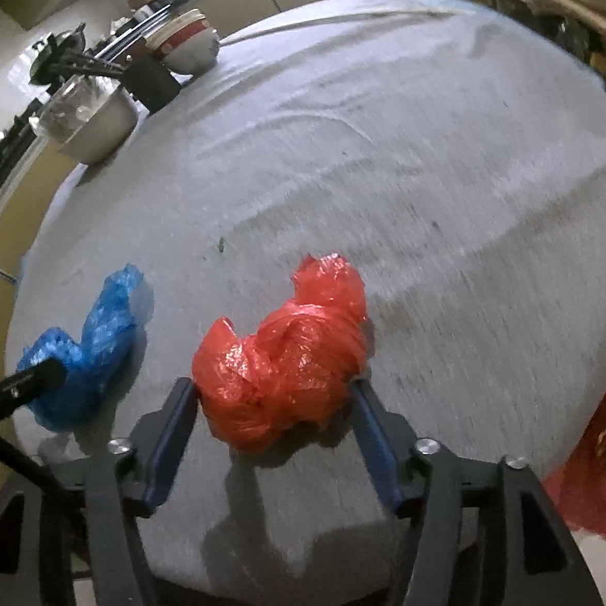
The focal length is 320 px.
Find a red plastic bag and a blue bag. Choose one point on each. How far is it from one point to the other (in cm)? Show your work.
Red plastic bag: at (271, 379), depth ≈ 11.0 cm
Blue bag: at (110, 326), depth ≈ 19.6 cm
Gap in the image plane ≈ 10.9 cm
Depth gap = 19.6 - 11.0 = 8.6 cm
Straight-line distance = sqrt(gap in the image plane^2 + depth gap^2) = sqrt(10.9^2 + 8.6^2) = 13.9 cm
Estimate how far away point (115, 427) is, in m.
0.194
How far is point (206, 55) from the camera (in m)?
0.422
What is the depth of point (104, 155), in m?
0.476
